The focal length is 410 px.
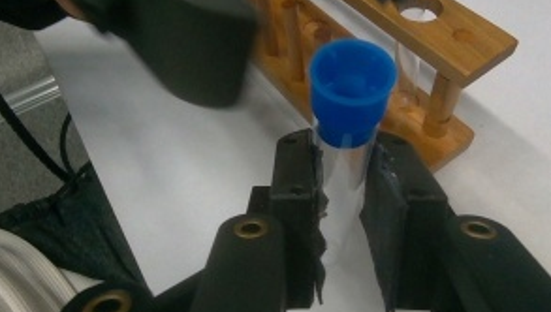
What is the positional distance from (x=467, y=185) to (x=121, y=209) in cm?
20.5

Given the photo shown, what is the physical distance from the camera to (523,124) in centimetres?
25.0

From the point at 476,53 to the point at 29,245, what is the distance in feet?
0.944

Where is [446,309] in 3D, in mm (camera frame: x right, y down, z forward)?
(31, 27, 72)

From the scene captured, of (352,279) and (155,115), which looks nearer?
(352,279)

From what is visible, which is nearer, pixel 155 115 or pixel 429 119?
pixel 429 119

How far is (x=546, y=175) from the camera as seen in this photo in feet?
0.752

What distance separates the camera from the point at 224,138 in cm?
27.1

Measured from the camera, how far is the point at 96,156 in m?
0.276

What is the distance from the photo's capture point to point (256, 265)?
0.205 ft

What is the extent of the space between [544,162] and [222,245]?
238 millimetres

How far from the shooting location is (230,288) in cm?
5.8

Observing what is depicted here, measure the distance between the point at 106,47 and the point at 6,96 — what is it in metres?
1.071

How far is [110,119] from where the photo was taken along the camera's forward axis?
0.957 ft

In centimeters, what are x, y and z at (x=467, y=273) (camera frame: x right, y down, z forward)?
(2.9, 1.8, 6.0)

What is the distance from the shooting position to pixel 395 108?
0.250m

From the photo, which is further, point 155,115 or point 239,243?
point 155,115

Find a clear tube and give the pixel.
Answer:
(345,160)
